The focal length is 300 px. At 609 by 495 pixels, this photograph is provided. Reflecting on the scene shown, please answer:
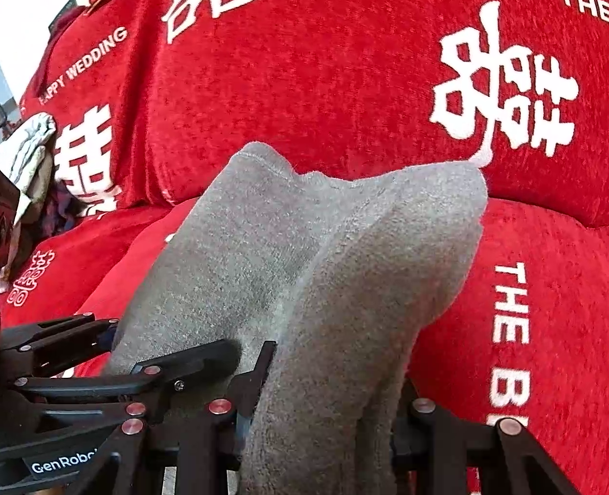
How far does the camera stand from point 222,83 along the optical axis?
364mm

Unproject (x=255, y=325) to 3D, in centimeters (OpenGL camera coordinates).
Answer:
(-2.2, -3.5, -13.0)

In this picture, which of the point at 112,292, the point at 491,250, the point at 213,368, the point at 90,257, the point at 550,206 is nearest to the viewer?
the point at 213,368

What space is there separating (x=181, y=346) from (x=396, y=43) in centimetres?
34.9

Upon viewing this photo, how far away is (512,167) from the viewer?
28.7cm

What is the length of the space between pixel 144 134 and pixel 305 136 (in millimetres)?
350

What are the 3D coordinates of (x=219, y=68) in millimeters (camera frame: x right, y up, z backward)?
(-122, 254, -354)

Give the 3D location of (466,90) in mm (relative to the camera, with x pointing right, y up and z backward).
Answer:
(174, 178, -261)

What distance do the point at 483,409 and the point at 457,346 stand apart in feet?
0.18

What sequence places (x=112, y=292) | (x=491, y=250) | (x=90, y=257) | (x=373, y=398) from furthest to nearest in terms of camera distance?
(x=90, y=257)
(x=112, y=292)
(x=491, y=250)
(x=373, y=398)

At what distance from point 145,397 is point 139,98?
22.48 inches

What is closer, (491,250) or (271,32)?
(491,250)

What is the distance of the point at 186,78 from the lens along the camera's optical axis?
0.38m

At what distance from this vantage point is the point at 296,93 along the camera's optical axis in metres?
0.34

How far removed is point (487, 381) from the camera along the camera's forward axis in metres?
0.17

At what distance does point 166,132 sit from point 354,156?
321mm

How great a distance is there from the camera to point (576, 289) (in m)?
0.20

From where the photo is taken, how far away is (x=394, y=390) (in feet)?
0.24

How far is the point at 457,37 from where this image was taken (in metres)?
0.24

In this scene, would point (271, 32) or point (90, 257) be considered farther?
point (90, 257)

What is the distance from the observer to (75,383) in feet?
0.26

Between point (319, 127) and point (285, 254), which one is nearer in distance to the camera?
point (285, 254)

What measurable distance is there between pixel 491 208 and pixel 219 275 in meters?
0.33
